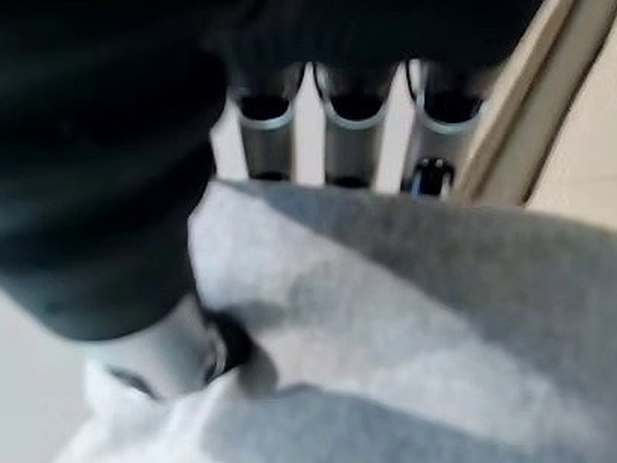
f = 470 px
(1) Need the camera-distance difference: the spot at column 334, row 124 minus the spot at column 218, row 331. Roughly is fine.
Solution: 4 centimetres
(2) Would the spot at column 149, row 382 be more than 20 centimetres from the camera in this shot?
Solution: no
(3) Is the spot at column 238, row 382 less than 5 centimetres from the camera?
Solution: no
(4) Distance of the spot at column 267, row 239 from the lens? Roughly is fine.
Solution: 10 centimetres
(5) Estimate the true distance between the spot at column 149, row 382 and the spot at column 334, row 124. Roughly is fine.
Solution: 8 centimetres
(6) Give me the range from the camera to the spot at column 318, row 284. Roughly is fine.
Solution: 9 centimetres
